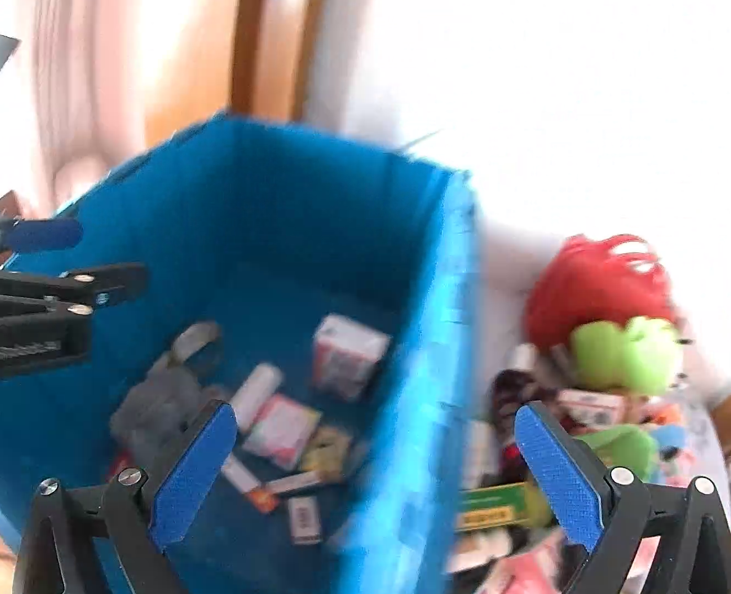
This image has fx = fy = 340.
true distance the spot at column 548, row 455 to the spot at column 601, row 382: 50.1 centimeters.
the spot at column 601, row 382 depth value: 44.7 centimeters.
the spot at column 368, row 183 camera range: 47.6 centimeters.
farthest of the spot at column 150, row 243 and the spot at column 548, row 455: The spot at column 150, row 243.
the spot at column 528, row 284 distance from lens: 71.8 centimeters.
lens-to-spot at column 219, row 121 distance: 43.4 centimeters.
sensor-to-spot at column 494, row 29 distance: 41.6 centimeters.
